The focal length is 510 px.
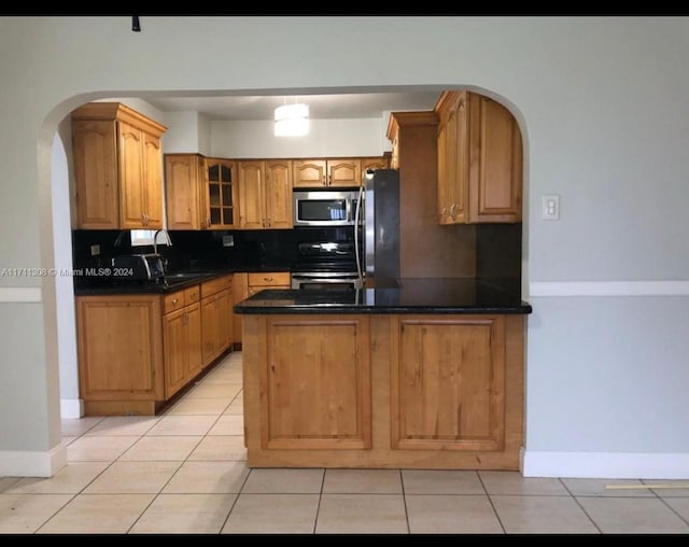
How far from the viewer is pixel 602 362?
2.46 m

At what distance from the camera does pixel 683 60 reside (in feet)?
7.74

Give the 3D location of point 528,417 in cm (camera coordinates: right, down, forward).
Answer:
(90, 70, 251)

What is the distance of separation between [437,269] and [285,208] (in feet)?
6.91

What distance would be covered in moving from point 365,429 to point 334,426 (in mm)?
158

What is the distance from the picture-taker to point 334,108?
500 centimetres

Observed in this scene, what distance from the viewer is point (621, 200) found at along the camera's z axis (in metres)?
2.41

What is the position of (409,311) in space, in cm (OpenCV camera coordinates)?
(31, 18, 244)

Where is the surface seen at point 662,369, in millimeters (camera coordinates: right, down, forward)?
(1517, 459, 2449)

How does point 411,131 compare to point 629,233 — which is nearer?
point 629,233

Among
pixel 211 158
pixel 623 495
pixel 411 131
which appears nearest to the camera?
pixel 623 495

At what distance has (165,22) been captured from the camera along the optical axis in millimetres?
2400

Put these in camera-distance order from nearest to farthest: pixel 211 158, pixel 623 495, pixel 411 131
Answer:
pixel 623 495 → pixel 411 131 → pixel 211 158

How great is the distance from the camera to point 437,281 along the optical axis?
3688 millimetres

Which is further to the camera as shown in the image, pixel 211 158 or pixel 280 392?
pixel 211 158

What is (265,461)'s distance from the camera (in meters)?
2.63

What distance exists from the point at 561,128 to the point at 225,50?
162 centimetres

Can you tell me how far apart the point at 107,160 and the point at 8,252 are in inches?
50.3

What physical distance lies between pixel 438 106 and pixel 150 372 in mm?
2699

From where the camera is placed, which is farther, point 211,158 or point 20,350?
point 211,158

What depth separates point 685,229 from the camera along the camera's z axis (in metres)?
2.40

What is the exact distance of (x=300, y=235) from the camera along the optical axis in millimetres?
5832

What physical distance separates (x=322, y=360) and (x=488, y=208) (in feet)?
3.81
